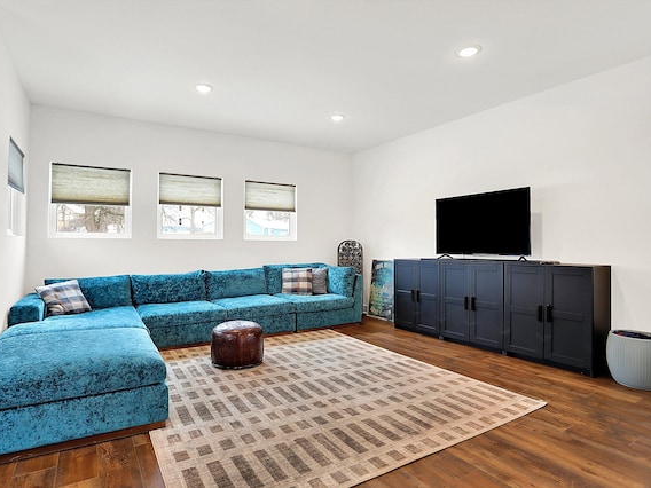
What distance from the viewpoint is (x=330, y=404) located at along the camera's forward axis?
8.72 feet

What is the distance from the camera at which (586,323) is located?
3343 mm

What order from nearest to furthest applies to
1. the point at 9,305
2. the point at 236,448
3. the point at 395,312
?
1. the point at 236,448
2. the point at 9,305
3. the point at 395,312

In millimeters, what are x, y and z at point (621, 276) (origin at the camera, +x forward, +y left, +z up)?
(3446, -2724, -300)

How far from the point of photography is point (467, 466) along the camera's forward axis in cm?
194

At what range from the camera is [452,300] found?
449 centimetres

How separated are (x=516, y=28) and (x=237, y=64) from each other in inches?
91.3

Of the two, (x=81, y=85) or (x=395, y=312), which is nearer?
(x=81, y=85)

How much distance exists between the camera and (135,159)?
4787 mm

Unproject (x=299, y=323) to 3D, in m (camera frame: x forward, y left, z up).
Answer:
(4.95, 0.35, -1.08)

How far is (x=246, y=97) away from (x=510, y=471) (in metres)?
4.02

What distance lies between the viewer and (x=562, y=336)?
138 inches

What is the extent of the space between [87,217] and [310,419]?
13.0ft

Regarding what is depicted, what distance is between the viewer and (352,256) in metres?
6.36

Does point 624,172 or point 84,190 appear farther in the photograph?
point 84,190

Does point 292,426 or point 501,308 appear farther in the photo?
point 501,308

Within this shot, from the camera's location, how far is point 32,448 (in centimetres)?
195

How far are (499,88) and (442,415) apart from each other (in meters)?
3.33

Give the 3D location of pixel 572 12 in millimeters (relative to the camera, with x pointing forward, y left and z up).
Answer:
(2634, -1742, 1640)

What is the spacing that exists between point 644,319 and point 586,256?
0.70m

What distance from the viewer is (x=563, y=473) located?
1886 mm

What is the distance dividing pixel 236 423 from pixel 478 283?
3049 millimetres

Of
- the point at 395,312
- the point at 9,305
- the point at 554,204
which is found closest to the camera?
the point at 9,305
